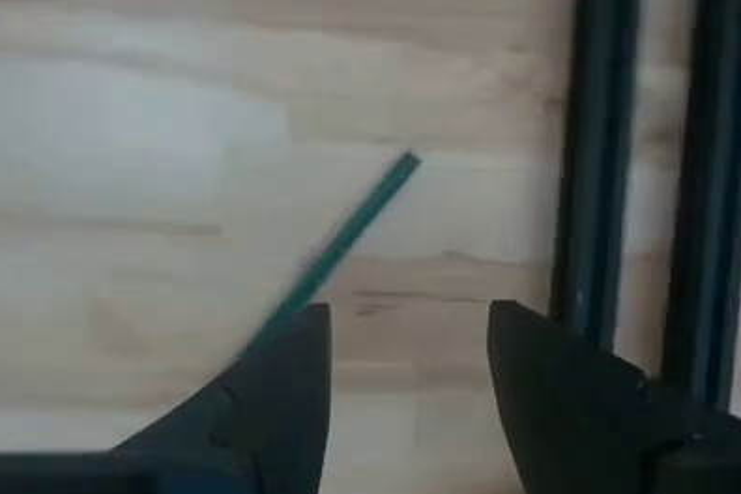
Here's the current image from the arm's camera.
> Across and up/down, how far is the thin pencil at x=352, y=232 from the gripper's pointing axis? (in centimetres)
Left by 1 centimetre; down by 4 centimetres
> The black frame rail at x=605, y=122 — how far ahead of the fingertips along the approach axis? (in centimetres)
15 centimetres
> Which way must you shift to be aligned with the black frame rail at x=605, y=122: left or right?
Right
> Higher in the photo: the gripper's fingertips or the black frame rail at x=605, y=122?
The black frame rail at x=605, y=122
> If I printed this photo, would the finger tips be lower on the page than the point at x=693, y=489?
No
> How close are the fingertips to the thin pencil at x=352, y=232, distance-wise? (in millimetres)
141 millimetres
